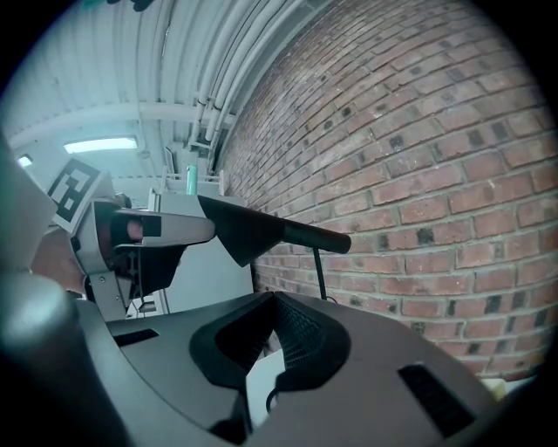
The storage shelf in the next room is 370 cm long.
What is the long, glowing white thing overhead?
It is a ceiling light fixture.

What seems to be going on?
Someone seems to be working with hand-held grippers in a room, though the exact task isn't clear.

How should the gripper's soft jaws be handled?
Close them gently and keep them clear of the rough wall so they don't get scuffed.

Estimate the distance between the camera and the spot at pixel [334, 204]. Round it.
Roughly 0.39m

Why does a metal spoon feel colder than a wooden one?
Metal conducts heat away from your hand faster than wood does.

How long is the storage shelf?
370 cm

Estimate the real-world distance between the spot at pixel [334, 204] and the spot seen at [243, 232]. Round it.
Roughly 0.32m

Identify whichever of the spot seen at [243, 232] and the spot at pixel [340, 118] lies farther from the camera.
The spot at pixel [340, 118]

